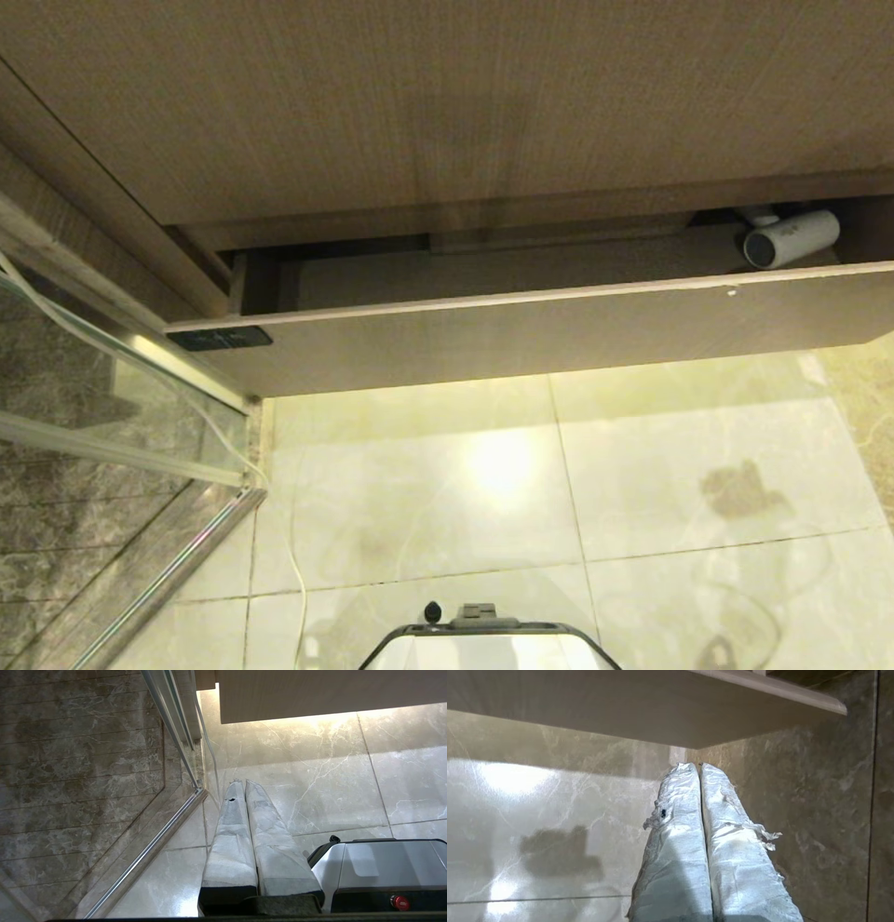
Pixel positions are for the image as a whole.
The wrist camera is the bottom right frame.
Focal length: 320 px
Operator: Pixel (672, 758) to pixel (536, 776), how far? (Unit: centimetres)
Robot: approx. 28.3 centimetres
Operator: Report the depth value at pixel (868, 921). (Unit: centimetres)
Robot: approx. 31.2 centimetres
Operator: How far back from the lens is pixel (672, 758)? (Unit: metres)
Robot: approx. 0.707 metres
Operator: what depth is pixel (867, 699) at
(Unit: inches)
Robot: approx. 12.7 inches
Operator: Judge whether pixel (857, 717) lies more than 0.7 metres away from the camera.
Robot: no
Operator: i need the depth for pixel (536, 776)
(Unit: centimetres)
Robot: approx. 58.1 centimetres
